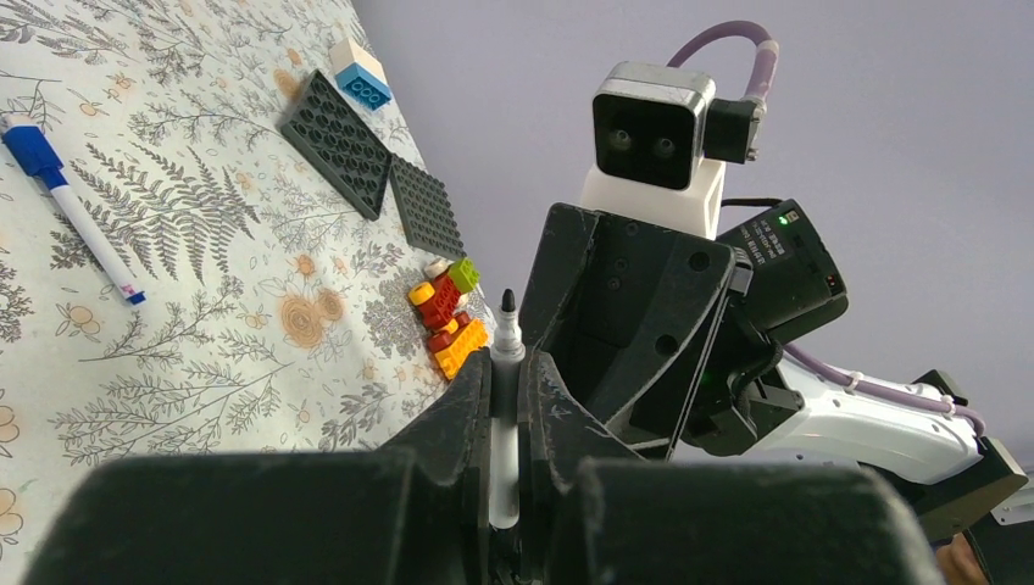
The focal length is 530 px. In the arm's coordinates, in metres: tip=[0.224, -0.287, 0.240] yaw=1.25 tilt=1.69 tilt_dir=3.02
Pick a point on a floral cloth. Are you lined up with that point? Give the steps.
Floral cloth: at (263, 358)
Going straight down, the gripper lands at: (43, 566)
Error right in the image: about 0.036 m
Error up in the image: about 0.157 m
Image right, in the arm's axes = (cos(yaw), sin(yaw)) = (cos(1.25), sin(1.25)) = (0.315, 0.949)
Image up, in the arm's axes = (-sin(yaw), cos(yaw)) = (-0.949, 0.315)
Move = error right * image right + error up * image up = 0.036 * (0.315, 0.949) + 0.157 * (-0.949, 0.315) = (-0.138, 0.084) m
New position = tip + move = (0.224, -0.287) + (-0.138, 0.084) = (0.086, -0.203) m
Distance to move = sqrt((-0.138)^2 + 0.084^2) = 0.162 m
Lined up (within 0.02 m)? 0.162 >= 0.02, so no
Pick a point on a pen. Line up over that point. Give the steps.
Pen: at (23, 137)
Going straight down, the gripper lands at: (43, 566)
Error right in the image: about -0.139 m
Error up in the image: about 0.157 m
Image right, in the arm's axes = (cos(yaw), sin(yaw)) = (cos(1.25), sin(1.25)) = (0.315, 0.949)
Image up, in the arm's axes = (-sin(yaw), cos(yaw)) = (-0.949, 0.315)
Move = error right * image right + error up * image up = -0.139 * (0.315, 0.949) + 0.157 * (-0.949, 0.315) = (-0.193, -0.082) m
New position = tip + move = (0.224, -0.287) + (-0.193, -0.082) = (0.031, -0.369) m
Distance to move = sqrt((-0.193)^2 + (-0.082)^2) = 0.210 m
Lined up to begin with (within 0.02 m)? 0.210 >= 0.02, so no
